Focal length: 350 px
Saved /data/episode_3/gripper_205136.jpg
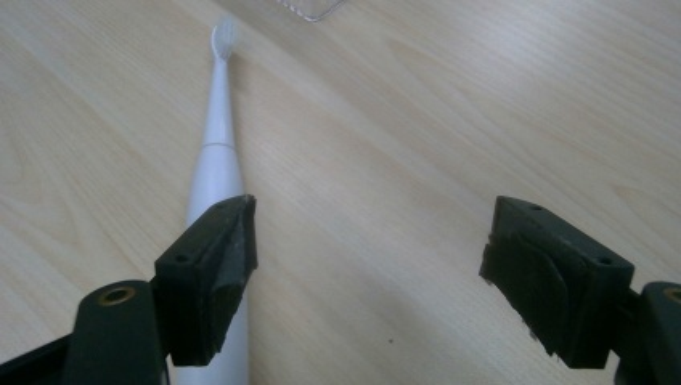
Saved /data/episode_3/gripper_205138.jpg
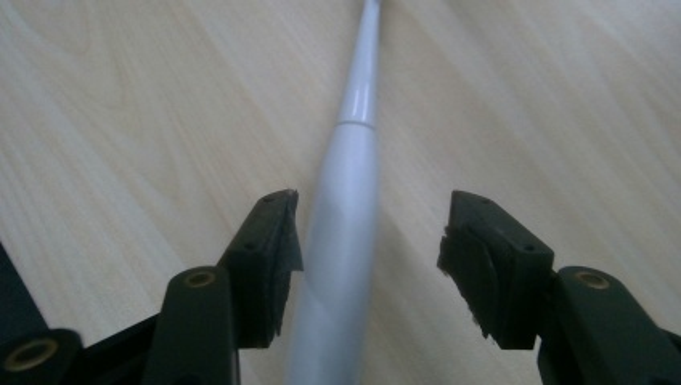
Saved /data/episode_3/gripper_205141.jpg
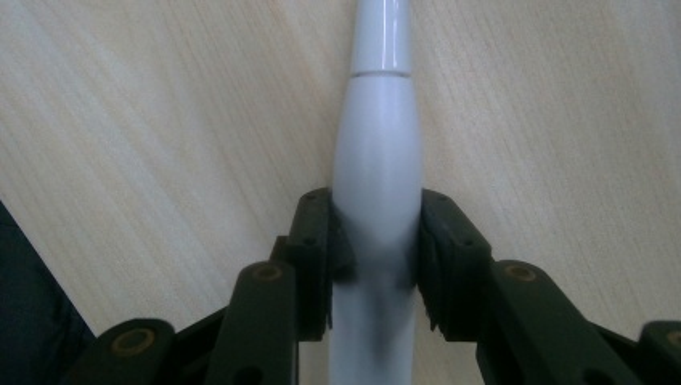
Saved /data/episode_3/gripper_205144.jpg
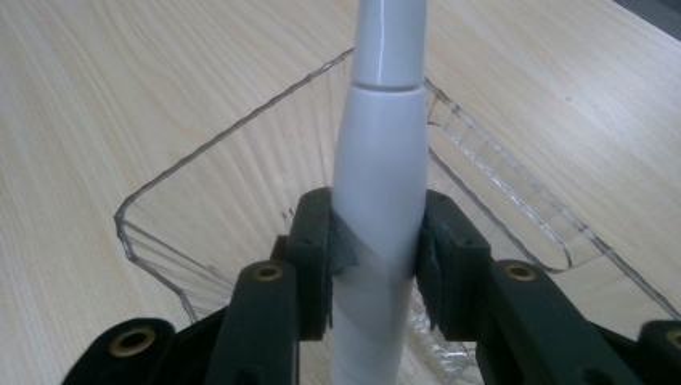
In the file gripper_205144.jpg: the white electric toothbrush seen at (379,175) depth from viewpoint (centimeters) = 8.2
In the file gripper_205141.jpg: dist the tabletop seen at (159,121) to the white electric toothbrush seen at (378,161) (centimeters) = 7.2
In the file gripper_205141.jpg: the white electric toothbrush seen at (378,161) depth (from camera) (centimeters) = 8.1
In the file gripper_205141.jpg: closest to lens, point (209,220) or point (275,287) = point (275,287)
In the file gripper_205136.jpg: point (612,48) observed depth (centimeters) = 21.5
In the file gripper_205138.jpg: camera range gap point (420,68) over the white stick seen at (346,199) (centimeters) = 4.7
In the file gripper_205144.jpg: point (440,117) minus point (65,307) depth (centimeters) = 5.3
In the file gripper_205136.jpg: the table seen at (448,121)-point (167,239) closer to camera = point (167,239)
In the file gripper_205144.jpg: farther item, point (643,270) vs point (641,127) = point (641,127)
